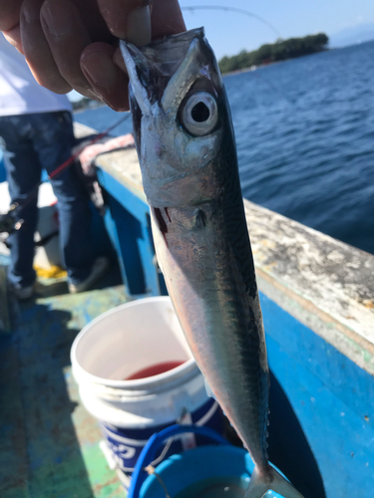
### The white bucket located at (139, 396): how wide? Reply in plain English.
Best guess: 33.0 centimeters.

